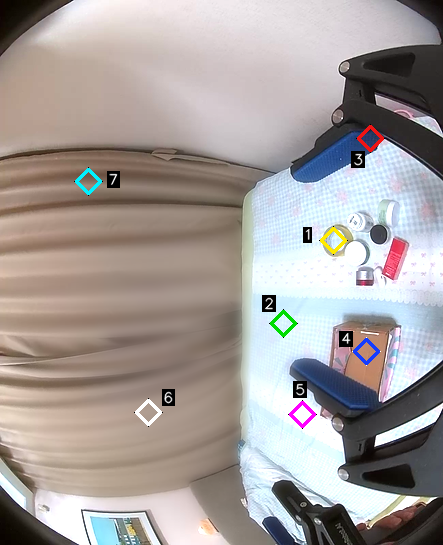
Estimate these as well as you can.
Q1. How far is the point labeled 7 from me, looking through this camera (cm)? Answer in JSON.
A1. {"estimate_cm": 62.6}

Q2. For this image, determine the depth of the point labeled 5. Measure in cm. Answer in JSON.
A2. {"estimate_cm": 68.5}

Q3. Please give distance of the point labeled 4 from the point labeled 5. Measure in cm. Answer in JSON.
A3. {"estimate_cm": 40.7}

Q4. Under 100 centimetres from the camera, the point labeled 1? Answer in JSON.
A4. {"estimate": true}

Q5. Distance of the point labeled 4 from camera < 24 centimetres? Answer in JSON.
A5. {"estimate": false}

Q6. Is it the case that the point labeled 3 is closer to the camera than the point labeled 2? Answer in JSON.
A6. {"estimate": true}

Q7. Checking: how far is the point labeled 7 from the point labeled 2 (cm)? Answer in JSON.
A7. {"estimate_cm": 98.4}

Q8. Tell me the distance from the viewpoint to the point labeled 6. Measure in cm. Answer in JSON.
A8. {"estimate_cm": 81.0}

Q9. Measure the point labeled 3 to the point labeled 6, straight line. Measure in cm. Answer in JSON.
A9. {"estimate_cm": 117.3}

